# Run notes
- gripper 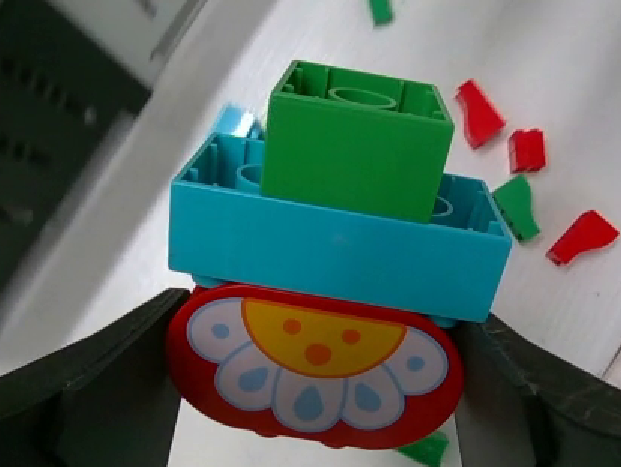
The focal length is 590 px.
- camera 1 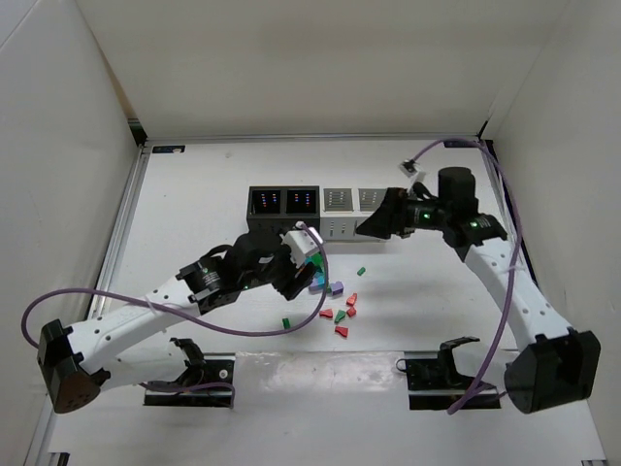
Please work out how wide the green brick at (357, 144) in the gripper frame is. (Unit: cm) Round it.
Close to 3 centimeters.

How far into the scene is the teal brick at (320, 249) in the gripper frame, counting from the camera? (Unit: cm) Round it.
11 centimeters or so.

